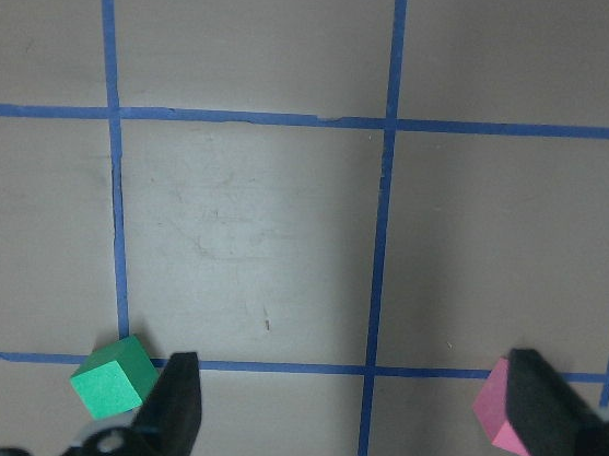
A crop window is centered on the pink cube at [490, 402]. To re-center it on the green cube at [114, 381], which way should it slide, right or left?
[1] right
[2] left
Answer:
2
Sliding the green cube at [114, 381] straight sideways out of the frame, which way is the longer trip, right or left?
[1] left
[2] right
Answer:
2
